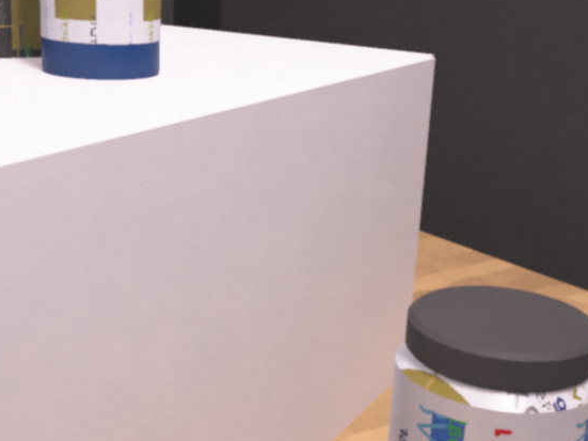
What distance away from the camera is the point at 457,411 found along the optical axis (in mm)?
353

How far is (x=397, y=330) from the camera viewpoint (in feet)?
1.91

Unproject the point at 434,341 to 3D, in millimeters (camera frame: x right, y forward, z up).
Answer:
(51, 359, -43)

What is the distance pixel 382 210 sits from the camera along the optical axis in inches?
20.67

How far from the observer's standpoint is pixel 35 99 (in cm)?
36.4

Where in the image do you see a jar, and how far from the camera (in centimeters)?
(493, 400), 34.9 centimeters

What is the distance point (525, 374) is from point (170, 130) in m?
0.15

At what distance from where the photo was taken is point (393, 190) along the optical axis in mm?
534

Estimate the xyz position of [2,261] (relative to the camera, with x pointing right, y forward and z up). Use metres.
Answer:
(-0.080, 0.274, -0.011)

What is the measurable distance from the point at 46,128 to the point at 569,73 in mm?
640

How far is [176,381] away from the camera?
368 mm

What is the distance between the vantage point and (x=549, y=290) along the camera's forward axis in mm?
762

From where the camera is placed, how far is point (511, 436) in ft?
1.15
